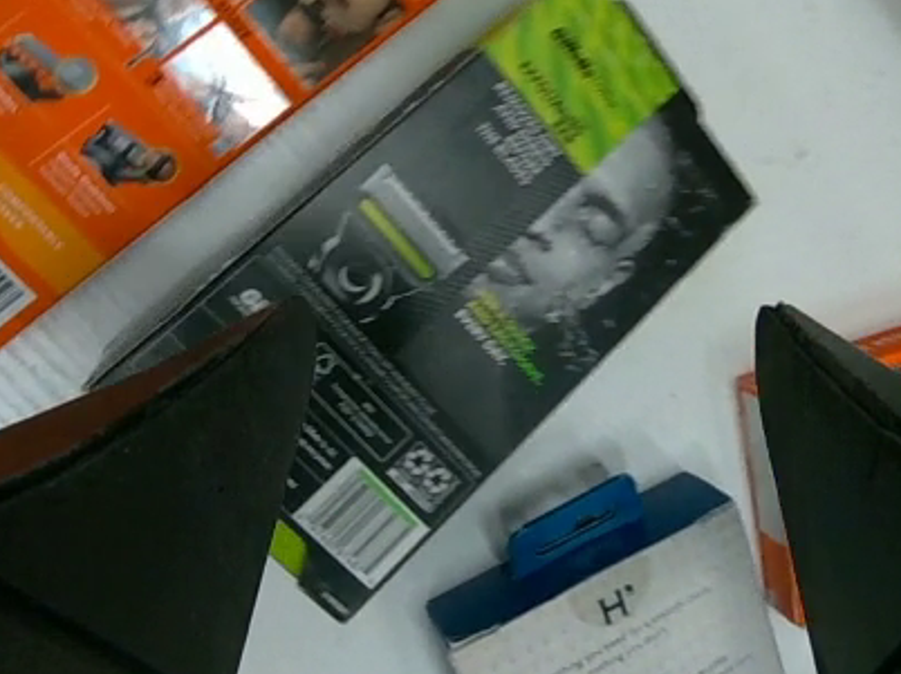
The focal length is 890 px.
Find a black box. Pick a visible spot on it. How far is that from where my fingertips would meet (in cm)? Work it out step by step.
Where the fingertips would meet: pixel (537, 317), depth ≈ 14.9 cm
Black box: pixel (460, 274), depth ≈ 25.2 cm
Forward = object depth − fingertip depth = 25.2 − 14.9 = 10.3 cm
Right of the fingertips ≈ -2.5 cm
Down from the fingertips ≈ -0.1 cm
Total distance = √(forward² + right² + down²) = √(10.3² + (-2.5)² + (-0.1)²) = 10.6 cm
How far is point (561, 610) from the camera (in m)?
0.291
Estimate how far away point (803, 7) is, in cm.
36.1
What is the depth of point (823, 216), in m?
0.369
